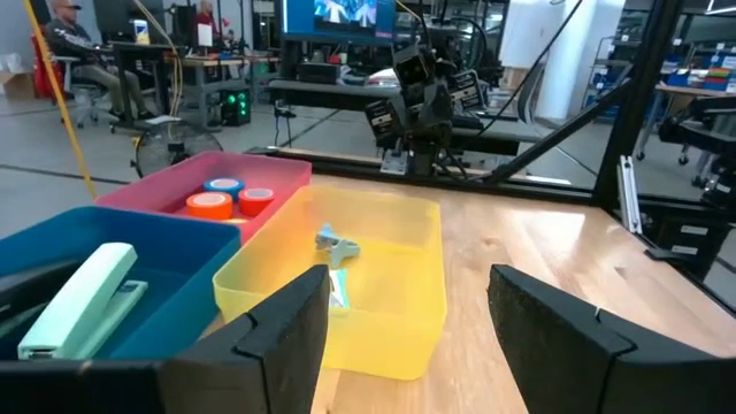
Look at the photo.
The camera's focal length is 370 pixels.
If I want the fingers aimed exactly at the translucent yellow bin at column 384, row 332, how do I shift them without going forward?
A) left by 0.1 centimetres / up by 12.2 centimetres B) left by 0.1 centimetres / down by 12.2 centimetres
B

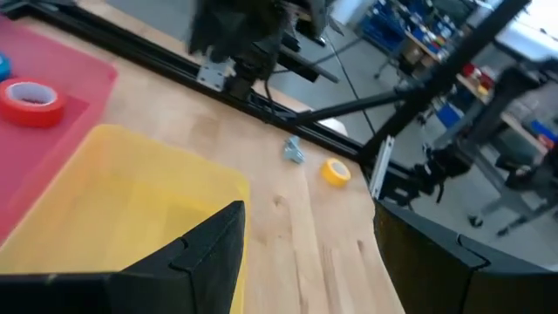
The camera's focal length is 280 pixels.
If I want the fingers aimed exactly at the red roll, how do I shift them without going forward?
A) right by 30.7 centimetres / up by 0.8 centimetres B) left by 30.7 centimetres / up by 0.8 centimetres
B

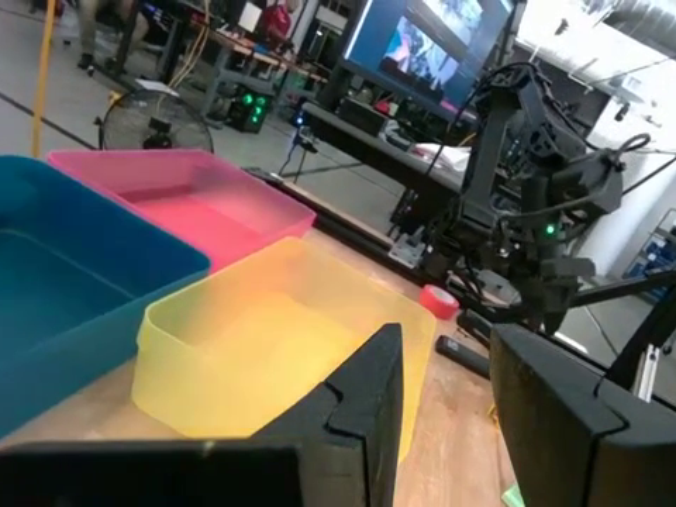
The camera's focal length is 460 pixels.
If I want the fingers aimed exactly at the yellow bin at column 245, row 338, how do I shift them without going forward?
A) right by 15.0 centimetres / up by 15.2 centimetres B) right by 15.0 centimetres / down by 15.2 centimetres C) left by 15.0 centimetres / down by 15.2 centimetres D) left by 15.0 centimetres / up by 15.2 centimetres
C

